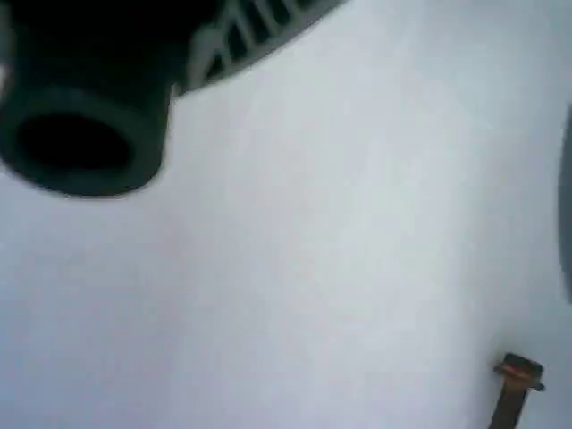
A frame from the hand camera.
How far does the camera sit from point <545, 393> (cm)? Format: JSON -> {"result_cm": 24.6}
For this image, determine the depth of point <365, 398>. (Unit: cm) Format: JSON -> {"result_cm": 27.7}
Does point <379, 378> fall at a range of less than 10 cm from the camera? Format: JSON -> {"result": false}
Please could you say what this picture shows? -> It shows a close view of a pale surface with a brownish bolt at the bottom right and dark and grey parts reaching in from the edges.
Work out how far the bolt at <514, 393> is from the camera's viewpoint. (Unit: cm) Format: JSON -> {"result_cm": 24.8}
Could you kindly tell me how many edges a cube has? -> A cube has twelve edges.
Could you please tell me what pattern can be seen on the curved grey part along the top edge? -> It has a row of ridges with dark gaps between them.
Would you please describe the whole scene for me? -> A pale, plain surface fills most of the view. A dark, hollow cylindrical part and a curved grey ribbed part come in from the top left, and a grey shape shows at the right edge. A brownish bolt with a flanged head lies in the bottom right corner, partly cut off by the edge of the picture.
